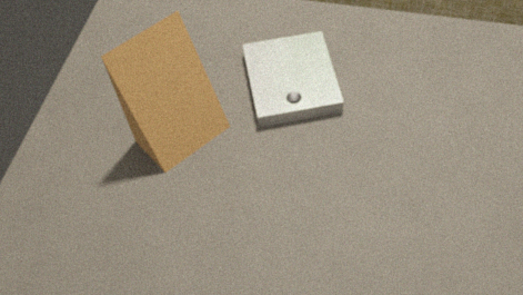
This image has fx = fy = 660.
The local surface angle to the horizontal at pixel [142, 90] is 68°.
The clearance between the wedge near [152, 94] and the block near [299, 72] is 0.04m.
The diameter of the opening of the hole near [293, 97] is 0.02m.
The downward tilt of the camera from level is 56°.
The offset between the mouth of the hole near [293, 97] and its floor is 0.02m.
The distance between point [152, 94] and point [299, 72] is 0.22m.
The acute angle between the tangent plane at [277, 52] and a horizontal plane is 0°.
